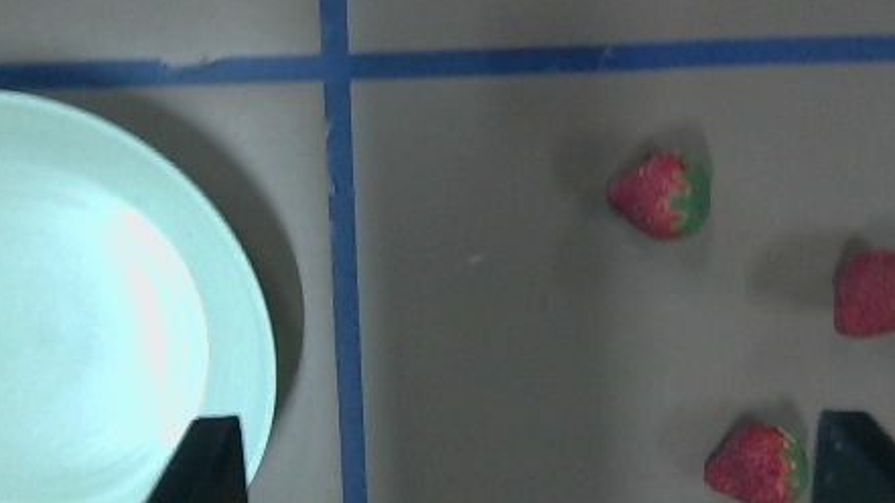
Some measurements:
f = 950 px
Operator: Given the gripper's current pointing direction, how far ahead of the fingertips is the pale mint-green plate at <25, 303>?
Robot: 0.195m
Operator: The pale mint-green plate, left of the hand or right of it?
Robot: left
Operator: Is the gap between the fingertips and the strawberry at <755, 467> smaller than 0.1m?
Robot: nope
